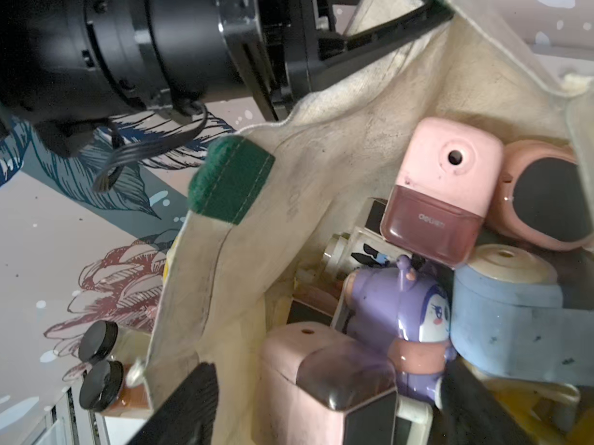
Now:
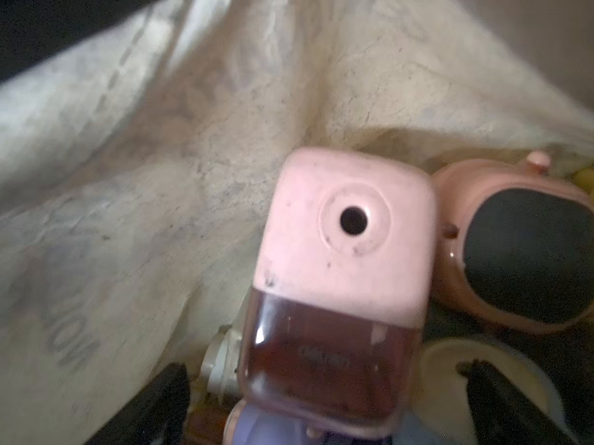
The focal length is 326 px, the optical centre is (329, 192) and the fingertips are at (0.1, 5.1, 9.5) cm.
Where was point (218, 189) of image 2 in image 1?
[372, 135]
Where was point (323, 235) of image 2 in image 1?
[438, 162]
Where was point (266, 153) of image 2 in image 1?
[404, 118]
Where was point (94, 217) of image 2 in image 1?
[326, 138]
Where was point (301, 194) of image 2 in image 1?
[429, 140]
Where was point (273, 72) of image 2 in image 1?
[426, 75]
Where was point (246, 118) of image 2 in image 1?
[403, 97]
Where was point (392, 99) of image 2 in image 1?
[481, 94]
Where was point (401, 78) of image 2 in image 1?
[490, 81]
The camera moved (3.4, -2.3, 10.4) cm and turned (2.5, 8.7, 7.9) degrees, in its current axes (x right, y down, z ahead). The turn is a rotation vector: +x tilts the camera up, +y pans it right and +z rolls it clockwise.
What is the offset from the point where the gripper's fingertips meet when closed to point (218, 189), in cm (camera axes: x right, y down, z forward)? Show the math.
Match in image 1: (372, 135)
Lens distortion: small
Corrected for the turn = (372, 135) rotated by (-2.5, -8.7, -7.9) degrees = (315, 148)
Parallax in x = 315 - 218 = 97 px
Pixels from centre = 315 - 329 = -14 px
Depth = (focal length * move right - pixels from centre * move ahead) / parallax = (326 * 3.4 - (-14) * 10.4) / 97 = (1108.4 - (-145.6)) / 97 = 1254 / 97 = 12.9 cm
Right of the camera = (x - centre x) * depth / focal length = (218 - 329) * 12.9 / 326 = -4.4 cm
Down from the camera = (y - centre y) * depth / focal length = (189 - 192) * 12.9 / 326 = -0.1 cm
From the fingertips = (right, down, depth) - fingertips = (-4.4, -0.1, 12.9) - (0.1, 5.1, 9.5) = (-4.5, -5.2, 3.4) cm
Is that point where the fingertips would close? no
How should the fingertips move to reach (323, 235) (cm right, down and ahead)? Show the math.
Match in image 1: (438, 162)
Lens distortion: small, but non-square pixels can throw off triangulation
Depth by eye ~ 9.2 cm
Right of the camera = (x - centre x) * depth / focal length = (323 - 329) * 9.2 / 326 = -0.2 cm
Down from the camera = (y - centre y) * depth / focal length = (235 - 192) * 9.2 / 326 = 1.2 cm
From the fingertips = (right, down, depth) - fingertips = (-0.2, 1.2, 9.2) - (0.1, 5.1, 9.5) = (-0.3, -3.9, -0.3) cm
Is that point where the fingertips would close? no
